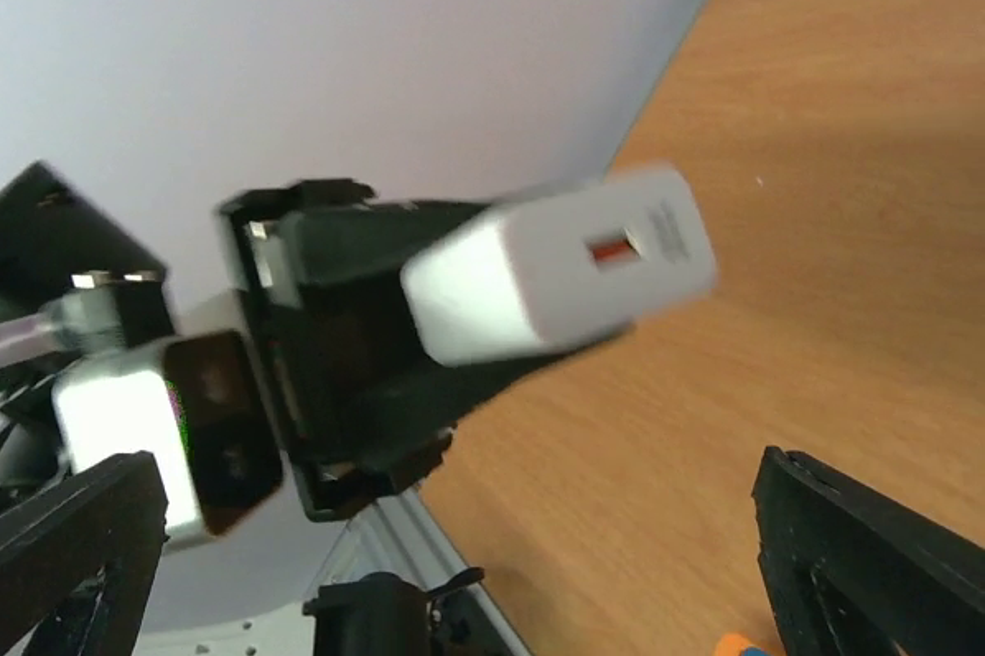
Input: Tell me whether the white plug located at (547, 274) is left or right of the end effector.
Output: Right.
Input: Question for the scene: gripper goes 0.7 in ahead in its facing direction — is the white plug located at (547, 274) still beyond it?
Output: Yes.
